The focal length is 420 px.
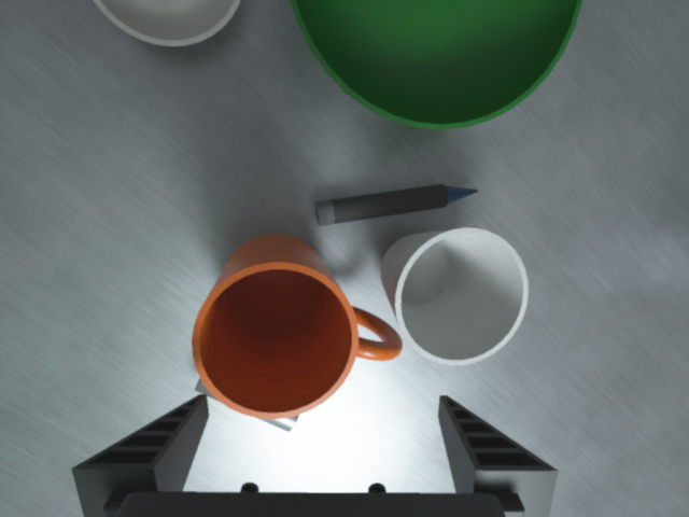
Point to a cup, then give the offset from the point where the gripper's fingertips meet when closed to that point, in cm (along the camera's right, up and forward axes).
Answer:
(455, 293), offset (8.5, 3.3, 12.6)

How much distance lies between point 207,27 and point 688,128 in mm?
352

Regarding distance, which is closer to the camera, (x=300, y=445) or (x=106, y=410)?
(x=106, y=410)

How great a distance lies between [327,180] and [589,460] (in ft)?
1.06

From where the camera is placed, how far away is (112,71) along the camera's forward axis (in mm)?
245

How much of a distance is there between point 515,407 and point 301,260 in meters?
0.24

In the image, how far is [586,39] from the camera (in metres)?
0.29

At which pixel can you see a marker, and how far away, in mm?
[388,204], 270 mm

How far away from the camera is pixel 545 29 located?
248mm

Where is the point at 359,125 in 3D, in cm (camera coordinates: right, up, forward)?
(1.0, 8.8, 27.4)

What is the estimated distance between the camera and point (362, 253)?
0.29m

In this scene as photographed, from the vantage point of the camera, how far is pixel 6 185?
0.24m

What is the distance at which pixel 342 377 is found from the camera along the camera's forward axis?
0.19 m

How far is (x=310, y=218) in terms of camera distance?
10.99 inches

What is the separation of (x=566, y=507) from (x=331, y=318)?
0.964 ft

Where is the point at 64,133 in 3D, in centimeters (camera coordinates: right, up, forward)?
(-16.6, 7.4, 24.6)

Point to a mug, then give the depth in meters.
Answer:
[281, 331], 0.285 meters

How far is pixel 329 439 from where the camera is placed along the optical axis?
0.31 meters

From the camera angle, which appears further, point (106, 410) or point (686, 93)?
point (686, 93)

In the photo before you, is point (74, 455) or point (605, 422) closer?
point (74, 455)
